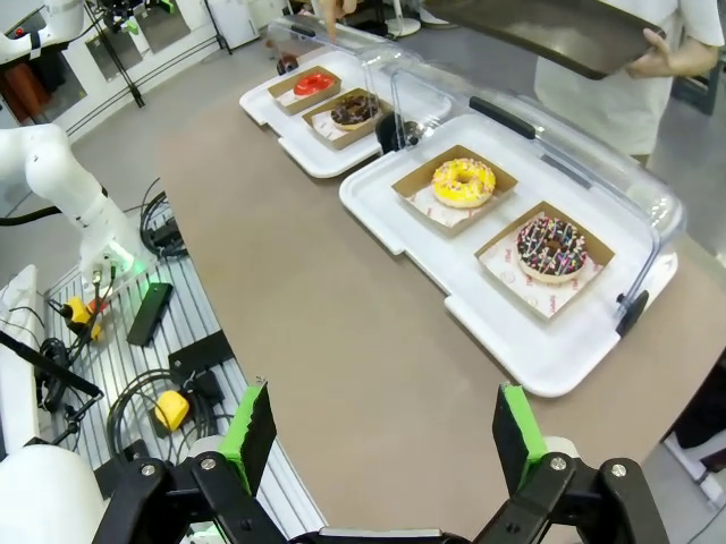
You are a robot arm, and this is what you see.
### Suppose the frame gets spun around a half turn. Would the red donut at pixel 313,84 then be to the left or right of the yellow donut at pixel 465,181?
[A] right
[B] left
[A]

### To separate the yellow donut at pixel 465,181 from the red donut at pixel 313,84 by inserting the gripper between them, on which side of the red donut at pixel 313,84 does it enter in the image, right or left?
[A] right
[B] left
[A]

